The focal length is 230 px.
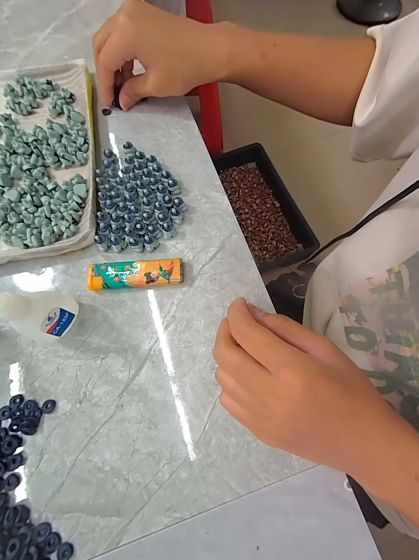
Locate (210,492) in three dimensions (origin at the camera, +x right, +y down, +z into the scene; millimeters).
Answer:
(0, 142, 153)

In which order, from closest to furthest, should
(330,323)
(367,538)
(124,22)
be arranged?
(367,538)
(124,22)
(330,323)

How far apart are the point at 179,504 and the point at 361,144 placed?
1.244 feet

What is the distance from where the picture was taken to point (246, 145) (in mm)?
1081

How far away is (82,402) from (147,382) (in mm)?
50

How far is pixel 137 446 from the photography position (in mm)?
162

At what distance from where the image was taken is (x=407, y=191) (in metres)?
0.179

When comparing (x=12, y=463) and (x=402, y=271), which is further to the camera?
(x=402, y=271)

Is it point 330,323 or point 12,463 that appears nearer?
point 12,463

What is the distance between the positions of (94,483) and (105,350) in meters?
0.086

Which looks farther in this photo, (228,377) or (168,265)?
(168,265)

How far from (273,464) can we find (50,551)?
151mm

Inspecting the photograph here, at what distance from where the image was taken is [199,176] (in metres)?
0.232

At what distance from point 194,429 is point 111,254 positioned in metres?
0.159

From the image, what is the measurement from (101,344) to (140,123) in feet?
0.782

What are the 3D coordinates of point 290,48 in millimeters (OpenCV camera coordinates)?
(79, -224, 222)

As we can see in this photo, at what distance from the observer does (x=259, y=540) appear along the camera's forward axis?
14.6 centimetres

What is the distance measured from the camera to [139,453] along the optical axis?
160mm

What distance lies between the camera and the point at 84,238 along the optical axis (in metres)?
0.198

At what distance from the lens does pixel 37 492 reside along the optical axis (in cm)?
15.5

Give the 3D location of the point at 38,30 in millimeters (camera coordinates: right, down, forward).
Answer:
(-230, -334, 308)

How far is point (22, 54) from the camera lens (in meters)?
0.296

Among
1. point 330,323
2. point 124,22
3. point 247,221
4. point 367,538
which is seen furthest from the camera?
point 247,221
